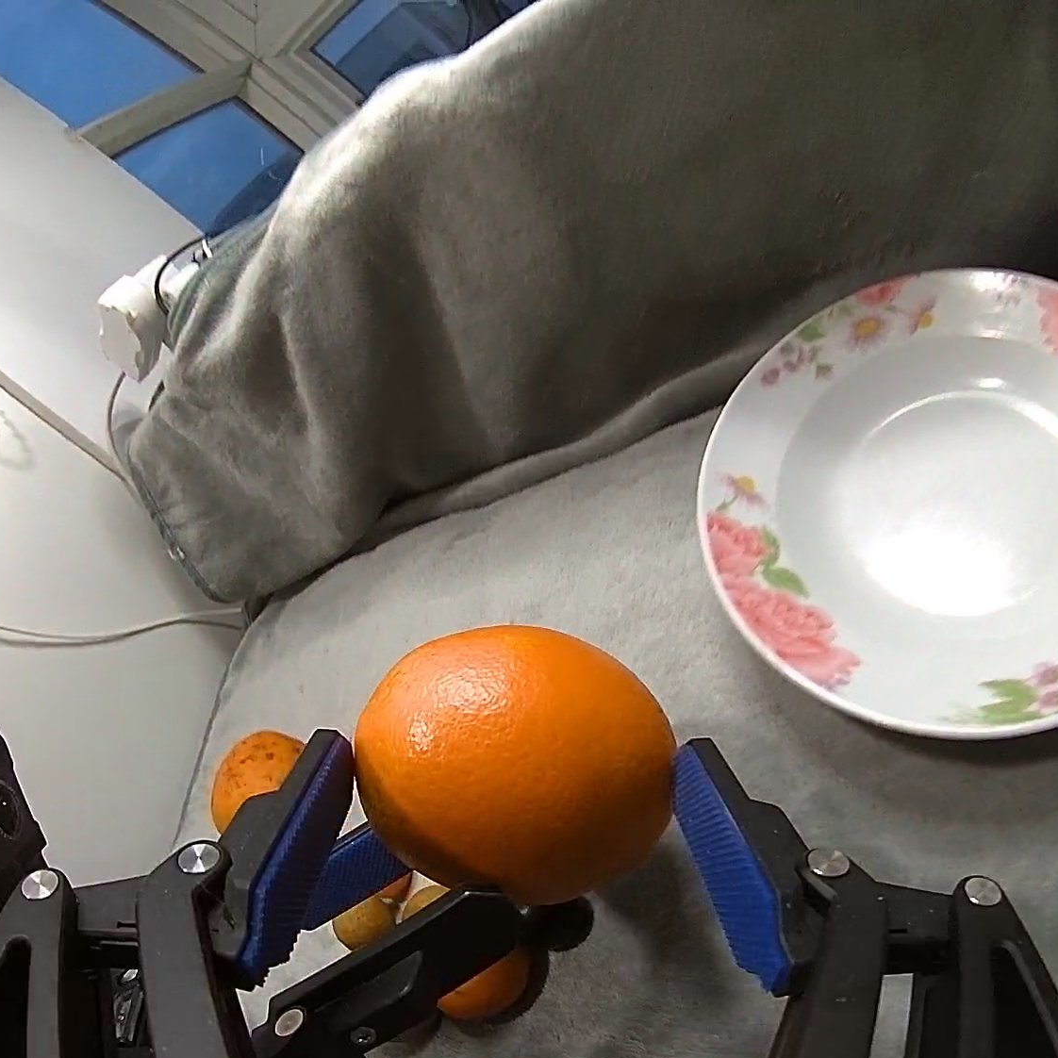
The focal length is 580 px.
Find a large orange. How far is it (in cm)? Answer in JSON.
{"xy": [515, 755], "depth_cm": 10.2}
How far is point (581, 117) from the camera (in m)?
0.15
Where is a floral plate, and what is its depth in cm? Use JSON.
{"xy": [961, 495], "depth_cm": 14.0}
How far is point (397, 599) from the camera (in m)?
0.34
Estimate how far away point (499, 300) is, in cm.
23.0
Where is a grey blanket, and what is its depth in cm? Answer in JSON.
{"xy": [547, 249], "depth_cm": 20.1}
